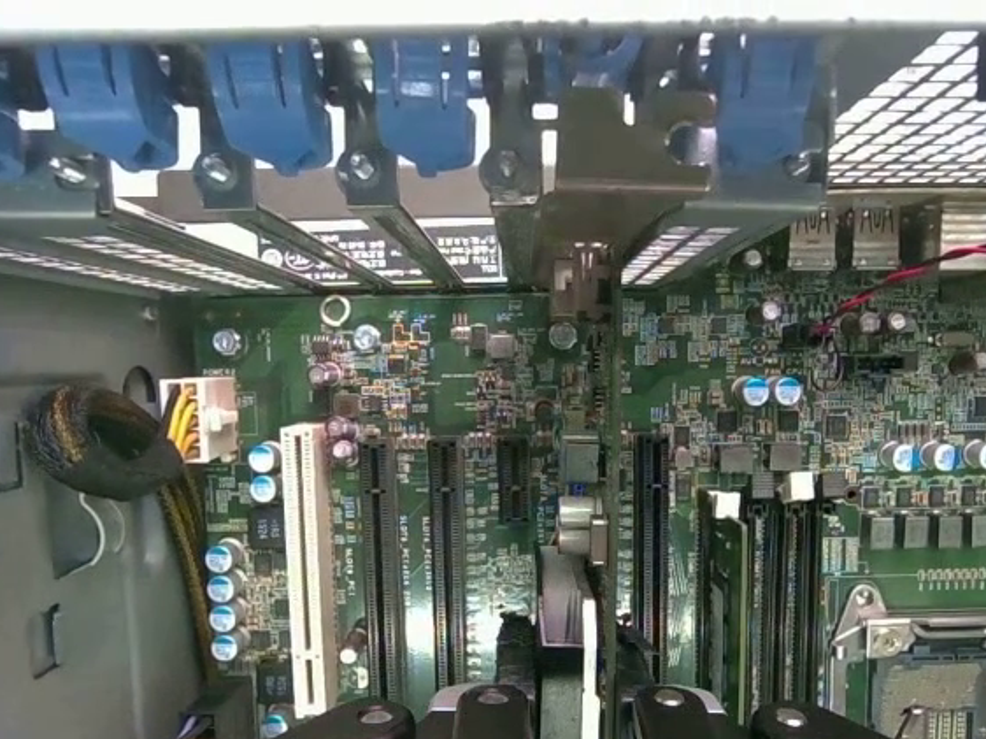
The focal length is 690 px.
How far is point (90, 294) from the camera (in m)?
0.168
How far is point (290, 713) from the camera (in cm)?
21.1
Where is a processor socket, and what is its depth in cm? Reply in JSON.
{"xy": [950, 660], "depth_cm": 21.5}
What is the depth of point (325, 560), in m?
0.204
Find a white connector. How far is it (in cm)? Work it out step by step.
Position in the image: (300, 546)
Opposite edges: (286, 570), (333, 568)
Span in pixels = √((333 - 286)² + (570 - 568)²) = 47 px
Physical span ≈ 1.3 cm
Distance = focal length × physical span / span in pixels = 690 × 1.3 / 47 = 19.1 cm
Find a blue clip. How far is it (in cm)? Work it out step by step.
Position in the image: (434, 90)
Opposite edges: (377, 109), (466, 102)
Span in pixels = √((466 - 377)² + (109 - 102)²) = 89 px
Physical span ≈ 1.1 cm
Distance = focal length × physical span / span in pixels = 690 × 1.1 / 89 = 8.5 cm
